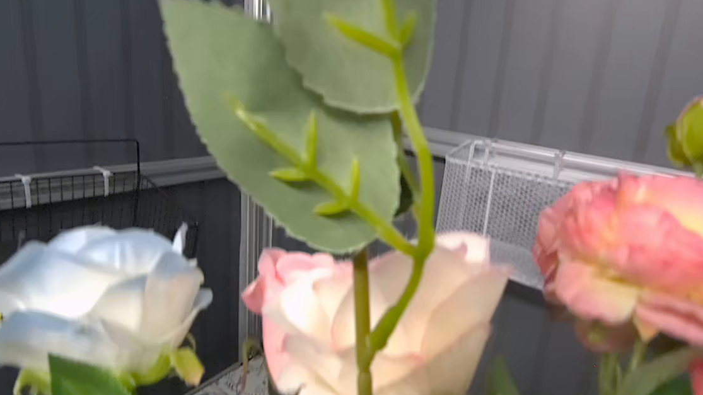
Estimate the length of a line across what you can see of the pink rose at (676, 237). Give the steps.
Physical span ≈ 4.8 cm
Opposite edges: (665, 331), (684, 177)
Span in the image = √((684 - 665)² + (331 - 177)²) = 155 px
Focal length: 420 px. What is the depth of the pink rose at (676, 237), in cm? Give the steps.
Distance = focal length · physical span / span in the image = 420 · 4.8 / 155 = 13.0 cm
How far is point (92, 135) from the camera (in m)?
0.58
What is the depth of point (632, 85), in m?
0.47
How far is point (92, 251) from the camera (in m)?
0.14
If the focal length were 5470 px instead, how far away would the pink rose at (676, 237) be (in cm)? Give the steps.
Distance = focal length · physical span / span in the image = 5470 · 4.8 / 155 = 169.4 cm
